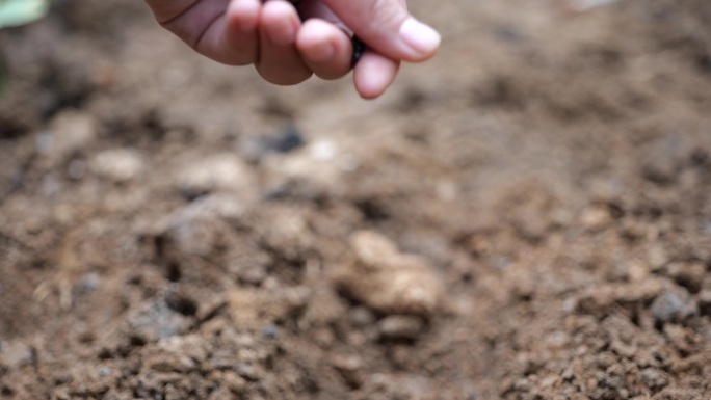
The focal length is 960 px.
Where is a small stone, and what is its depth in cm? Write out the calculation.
Location: (390, 277)
Edge pixels: (350, 246), (438, 303)
Size in the image = sqrt((438 - 350)^2 + (303 - 246)^2) = 105 px
Real size ≈ 3.7 cm
Distance = focal length * real size / size in the image = 960 * 3.7 / 105 = 33.8 cm
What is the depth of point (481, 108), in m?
0.42
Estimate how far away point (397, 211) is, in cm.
37.6
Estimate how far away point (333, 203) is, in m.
0.37
